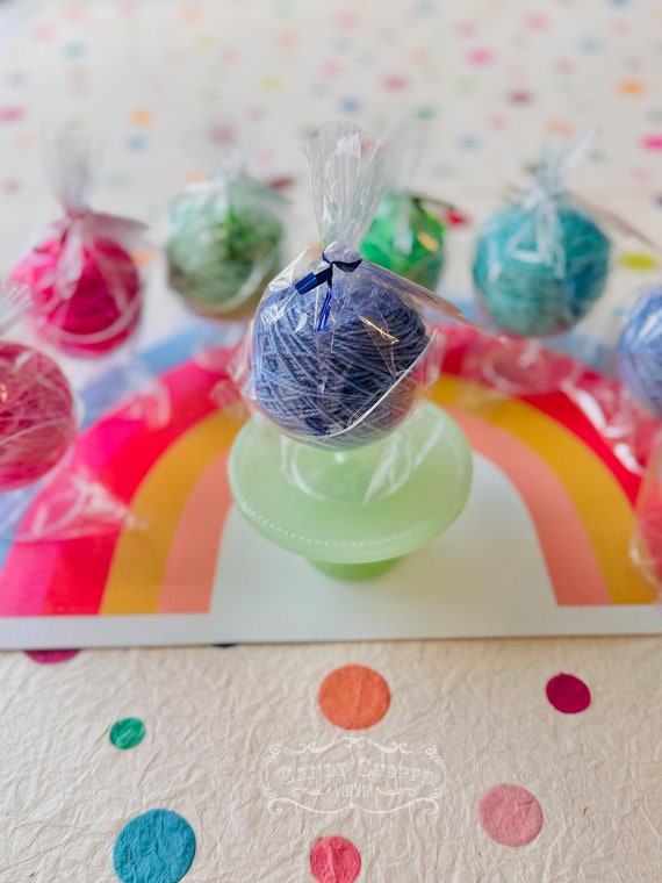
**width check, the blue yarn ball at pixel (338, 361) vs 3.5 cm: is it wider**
Yes.

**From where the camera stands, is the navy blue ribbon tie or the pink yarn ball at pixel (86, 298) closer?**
The navy blue ribbon tie.

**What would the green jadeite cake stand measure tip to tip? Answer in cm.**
11 cm.

